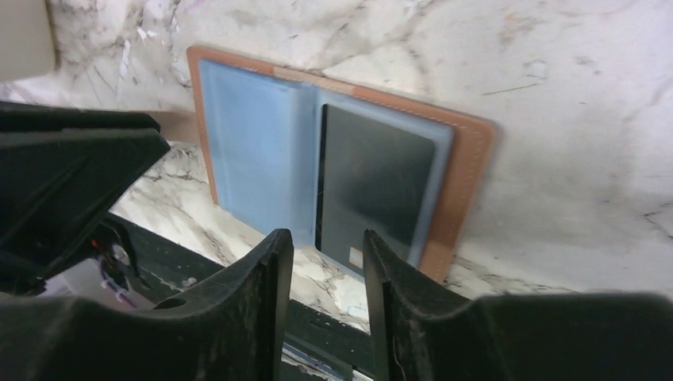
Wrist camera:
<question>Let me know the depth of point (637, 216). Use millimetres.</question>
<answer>roughly 111 millimeters</answer>
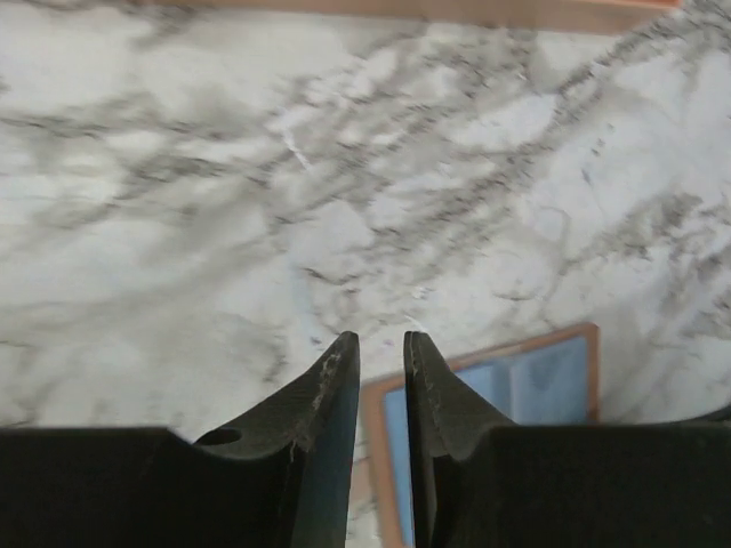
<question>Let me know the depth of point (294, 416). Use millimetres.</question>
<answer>roughly 84 millimeters</answer>
